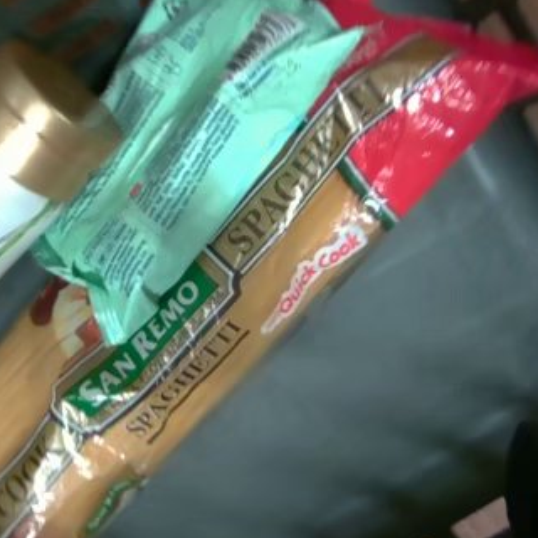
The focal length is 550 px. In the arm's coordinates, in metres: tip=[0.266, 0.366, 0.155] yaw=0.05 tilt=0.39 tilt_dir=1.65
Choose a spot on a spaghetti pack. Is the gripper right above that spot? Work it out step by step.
Spaghetti pack: pixel (175, 340)
Where the gripper would land: (209, 340)
Error right in the picture ≈ -0.012 m
Error up in the picture ≈ 0.001 m
Picture right, in the arm's axes = (cos(yaw), sin(yaw)) = (cos(0.05), sin(0.05)) = (0.999, 0.050)
Picture up, in the arm's axes = (-sin(yaw), cos(yaw)) = (-0.050, 0.999)
Move = error right × picture right + error up × picture up = -0.012 × (0.999, 0.050) + 0.001 × (-0.050, 0.999) = (-0.012, 0.000) m
New position = tip + move = (0.266, 0.366) + (-0.012, 0.000) = (0.254, 0.366) m
Length of the move = √((-0.012)² + 0.000²) = 0.012 m
Lined up (within 0.02 m)? 0.012 < 0.02, so yes
